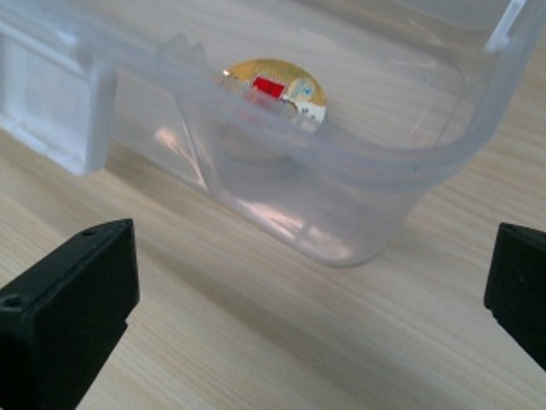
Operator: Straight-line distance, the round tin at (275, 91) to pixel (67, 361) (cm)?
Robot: 17.1 centimeters
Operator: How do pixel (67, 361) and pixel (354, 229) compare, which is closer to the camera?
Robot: Pixel (67, 361)
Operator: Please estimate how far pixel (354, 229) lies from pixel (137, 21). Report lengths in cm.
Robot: 22.3 centimeters
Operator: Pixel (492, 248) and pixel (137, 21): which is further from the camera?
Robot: Pixel (137, 21)
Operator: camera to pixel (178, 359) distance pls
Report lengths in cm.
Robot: 17.1 centimeters
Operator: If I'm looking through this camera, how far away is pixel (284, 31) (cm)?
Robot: 27.0 centimeters
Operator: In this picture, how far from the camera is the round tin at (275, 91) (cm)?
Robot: 20.6 centimeters
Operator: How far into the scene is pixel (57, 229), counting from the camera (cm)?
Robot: 20.1 centimeters
